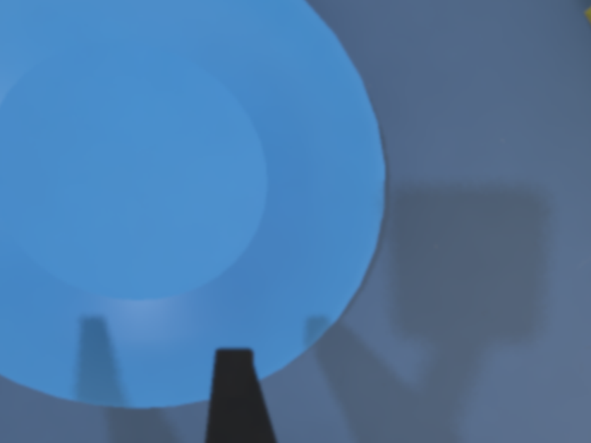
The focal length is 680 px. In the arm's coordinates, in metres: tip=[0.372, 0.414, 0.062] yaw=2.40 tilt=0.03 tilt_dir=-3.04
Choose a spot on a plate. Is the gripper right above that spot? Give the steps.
Plate: pixel (112, 157)
Going straight down, the gripper lands at: (130, 182)
Offset right in the image ≈ -0.004 m
Offset up in the image ≈ 0.009 m
Image right, in the arm's axes = (cos(yaw), sin(yaw)) = (cos(2.40), sin(2.40)) = (-0.737, 0.675)
Image up, in the arm's axes = (-sin(yaw), cos(yaw)) = (-0.675, -0.737)
Move = offset right × image right + offset up × image up = -0.004 × (-0.737, 0.675) + 0.009 × (-0.675, -0.737) = (-0.003, -0.009) m
Target = tip + move = (0.372, 0.414) + (-0.003, -0.009) = (0.369, 0.405) m
Length of the move = √((-0.003)² + (-0.009)²) = 0.009 m
Lined up (within 0.02 m)? 0.009 < 0.02, so yes
